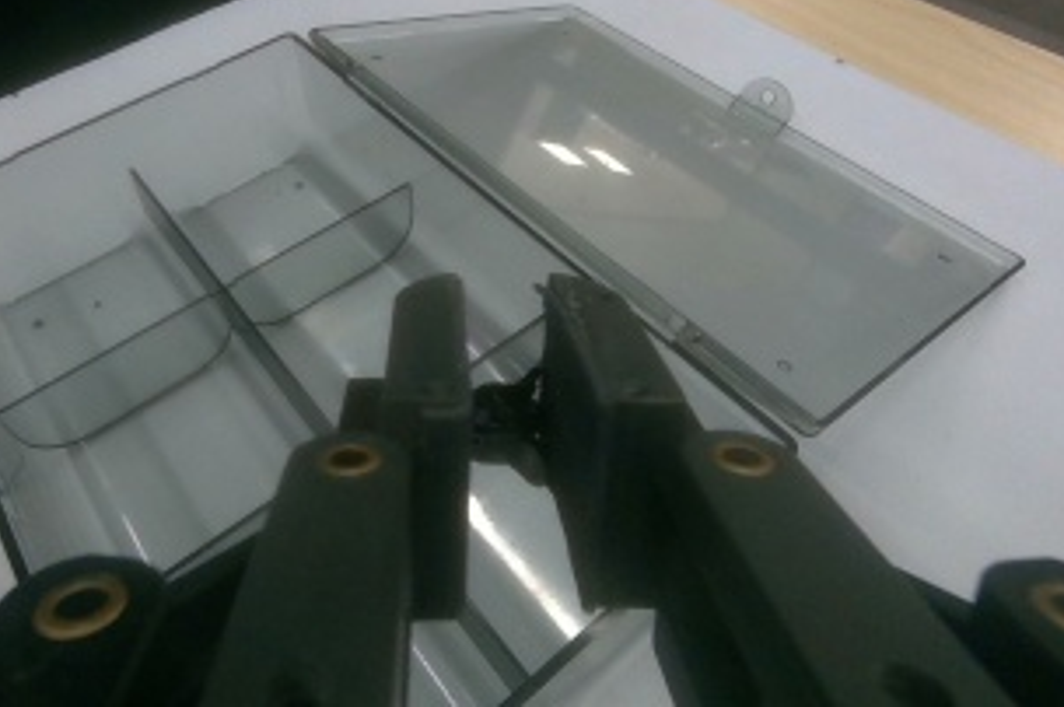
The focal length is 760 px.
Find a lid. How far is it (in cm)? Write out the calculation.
Pixel: (677, 197)
Edge pixels: (453, 21), (915, 349)
Span in pixels = √((915 − 453)² + (349 − 21)²) = 567 px
Real span ≈ 18.3 cm
Distance = focal length × real span ÷ span in pixels = 760 × 18.3 ÷ 567 = 24.5 cm
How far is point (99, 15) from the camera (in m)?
0.360
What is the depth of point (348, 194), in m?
0.249
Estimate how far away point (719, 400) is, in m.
0.149
